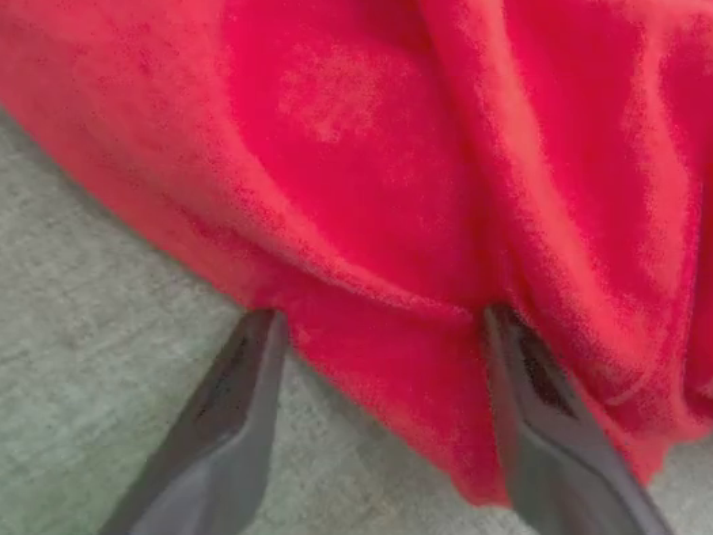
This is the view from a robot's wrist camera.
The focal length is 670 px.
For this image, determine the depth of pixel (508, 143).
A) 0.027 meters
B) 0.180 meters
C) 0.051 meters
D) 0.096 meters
D) 0.096 meters
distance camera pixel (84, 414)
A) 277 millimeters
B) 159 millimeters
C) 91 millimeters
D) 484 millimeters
C) 91 millimeters
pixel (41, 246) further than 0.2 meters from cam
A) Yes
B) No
B) No
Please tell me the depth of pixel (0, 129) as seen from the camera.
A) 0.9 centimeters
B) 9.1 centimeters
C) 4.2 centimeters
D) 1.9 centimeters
B) 9.1 centimeters
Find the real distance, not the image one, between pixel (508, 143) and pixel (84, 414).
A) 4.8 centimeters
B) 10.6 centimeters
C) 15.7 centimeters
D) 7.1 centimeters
D) 7.1 centimeters
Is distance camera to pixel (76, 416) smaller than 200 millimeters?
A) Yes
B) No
A) Yes
